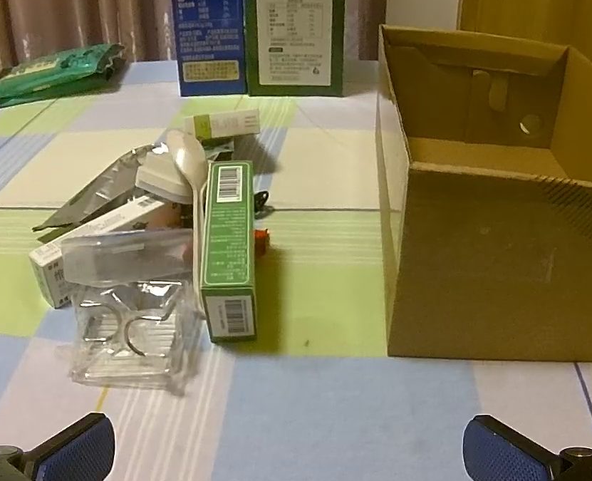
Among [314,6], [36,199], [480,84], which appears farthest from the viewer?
[314,6]

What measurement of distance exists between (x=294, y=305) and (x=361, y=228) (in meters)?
0.11

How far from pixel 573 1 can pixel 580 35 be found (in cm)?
6.4

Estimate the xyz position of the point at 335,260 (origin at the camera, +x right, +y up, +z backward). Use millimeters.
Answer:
(30, -15, -407)

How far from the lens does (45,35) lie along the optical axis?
5.121ft

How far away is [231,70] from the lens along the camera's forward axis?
26.76 inches

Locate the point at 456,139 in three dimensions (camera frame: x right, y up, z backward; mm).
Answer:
(179, 115, -574)

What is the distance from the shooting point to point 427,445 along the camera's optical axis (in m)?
0.27

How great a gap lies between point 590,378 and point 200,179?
0.30 m

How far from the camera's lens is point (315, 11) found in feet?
2.04

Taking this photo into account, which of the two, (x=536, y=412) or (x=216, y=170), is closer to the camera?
(x=536, y=412)

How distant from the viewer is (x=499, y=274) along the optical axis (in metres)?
0.28

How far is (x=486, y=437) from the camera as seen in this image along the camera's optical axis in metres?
0.11

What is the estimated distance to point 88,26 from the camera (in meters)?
1.54

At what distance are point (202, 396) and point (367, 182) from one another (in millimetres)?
282

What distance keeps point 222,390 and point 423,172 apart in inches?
6.54

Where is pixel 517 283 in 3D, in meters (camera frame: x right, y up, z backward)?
(0.123, -0.022, -0.278)

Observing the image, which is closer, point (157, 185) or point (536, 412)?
point (536, 412)

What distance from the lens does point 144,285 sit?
0.34 meters

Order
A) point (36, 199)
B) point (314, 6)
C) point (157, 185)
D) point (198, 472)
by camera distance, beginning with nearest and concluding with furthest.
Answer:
1. point (198, 472)
2. point (157, 185)
3. point (36, 199)
4. point (314, 6)

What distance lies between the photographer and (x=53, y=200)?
1.611 feet

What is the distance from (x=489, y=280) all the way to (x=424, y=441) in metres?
0.10

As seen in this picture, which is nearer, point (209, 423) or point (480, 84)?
point (209, 423)
